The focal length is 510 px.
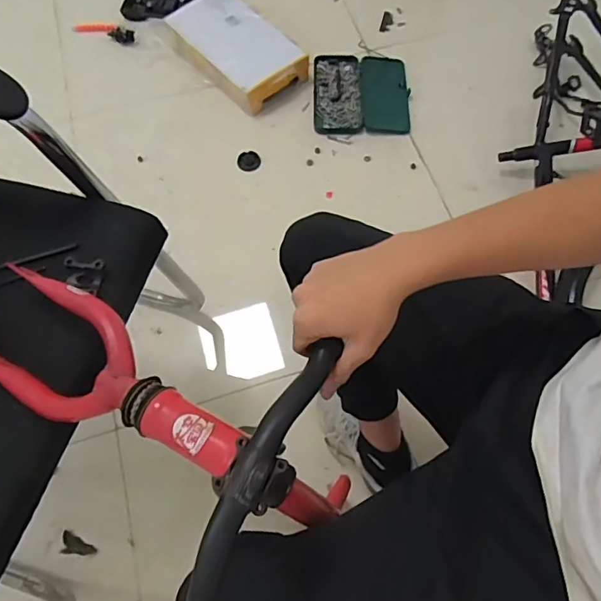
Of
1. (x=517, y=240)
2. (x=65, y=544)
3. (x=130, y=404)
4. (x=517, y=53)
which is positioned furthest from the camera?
(x=517, y=53)

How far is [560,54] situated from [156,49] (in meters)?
1.064

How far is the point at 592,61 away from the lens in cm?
116.4

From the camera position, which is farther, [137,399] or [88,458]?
[88,458]

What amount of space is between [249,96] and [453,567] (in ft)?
3.604

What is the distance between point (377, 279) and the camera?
0.398 m

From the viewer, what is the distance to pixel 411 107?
4.123 feet

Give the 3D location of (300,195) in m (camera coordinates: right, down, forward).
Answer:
(0.003, -0.252, 1.197)

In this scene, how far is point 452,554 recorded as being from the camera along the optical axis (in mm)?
422

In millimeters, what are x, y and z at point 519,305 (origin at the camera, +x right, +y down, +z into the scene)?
(231, 5, 520)

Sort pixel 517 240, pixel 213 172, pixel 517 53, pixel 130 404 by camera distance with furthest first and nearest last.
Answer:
pixel 517 53 > pixel 213 172 > pixel 130 404 > pixel 517 240

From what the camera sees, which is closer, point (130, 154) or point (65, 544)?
point (65, 544)

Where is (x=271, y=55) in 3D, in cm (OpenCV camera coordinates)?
(-7.3, -63.6, 129.2)

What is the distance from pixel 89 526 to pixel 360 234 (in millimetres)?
713

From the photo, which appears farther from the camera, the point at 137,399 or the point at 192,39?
the point at 192,39

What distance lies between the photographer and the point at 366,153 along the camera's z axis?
120.7 centimetres

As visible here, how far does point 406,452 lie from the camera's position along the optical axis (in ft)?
2.735

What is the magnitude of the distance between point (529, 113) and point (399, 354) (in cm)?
102.9

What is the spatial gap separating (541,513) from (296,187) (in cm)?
93.0

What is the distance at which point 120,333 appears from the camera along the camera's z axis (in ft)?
1.641

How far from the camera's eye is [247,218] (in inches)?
46.96

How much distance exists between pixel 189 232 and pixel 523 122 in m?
0.902

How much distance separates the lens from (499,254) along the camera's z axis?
0.393 metres
